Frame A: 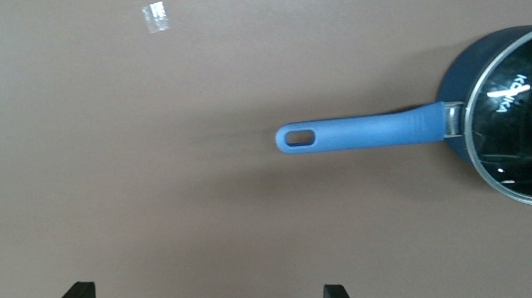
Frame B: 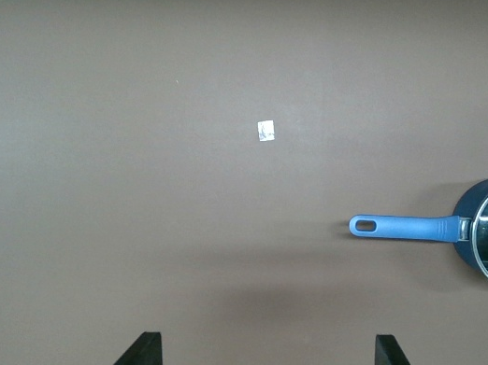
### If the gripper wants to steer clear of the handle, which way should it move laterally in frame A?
Left.

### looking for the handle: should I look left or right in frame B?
Right.

